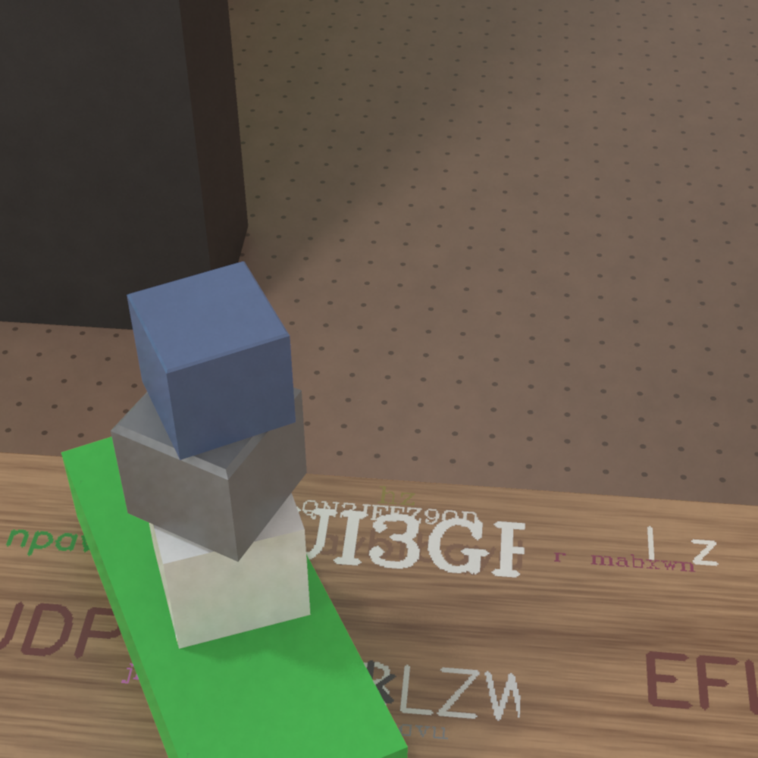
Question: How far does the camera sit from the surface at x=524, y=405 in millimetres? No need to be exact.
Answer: 1755 mm

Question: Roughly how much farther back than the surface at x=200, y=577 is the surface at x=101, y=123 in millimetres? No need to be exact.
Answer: 1309 mm

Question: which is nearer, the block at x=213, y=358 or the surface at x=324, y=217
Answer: the block at x=213, y=358

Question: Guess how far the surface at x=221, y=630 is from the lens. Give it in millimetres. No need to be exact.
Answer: 332 mm

